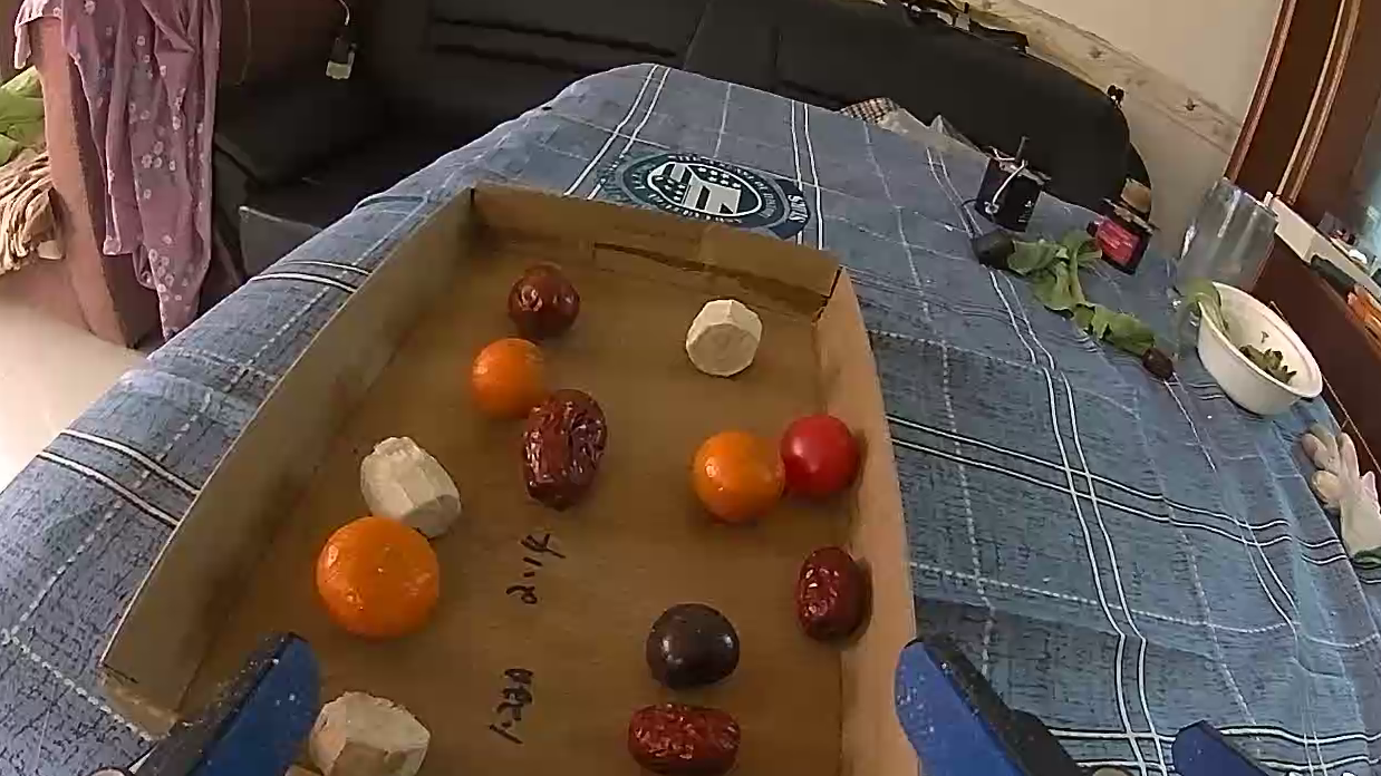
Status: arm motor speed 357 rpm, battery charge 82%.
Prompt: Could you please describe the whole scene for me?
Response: A shallow cardboard tray holding orange, red and dark fruits along with pale, cut chunks sits on a blue plaid cloth. A white bowl, some green leaves and a clear container are off to the right, and a dark sofa is in the background. Blue gripper fingers are visible at the bottom edge.

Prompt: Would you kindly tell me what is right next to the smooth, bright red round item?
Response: A small orange round fruit is right next to it, on its left.

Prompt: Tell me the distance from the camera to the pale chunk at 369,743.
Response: Somewhere near 14.5cm.

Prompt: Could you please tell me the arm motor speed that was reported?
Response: 357 rpm

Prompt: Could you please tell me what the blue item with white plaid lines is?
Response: It is a cloth covering the large surface that the cardboard tray rests on.

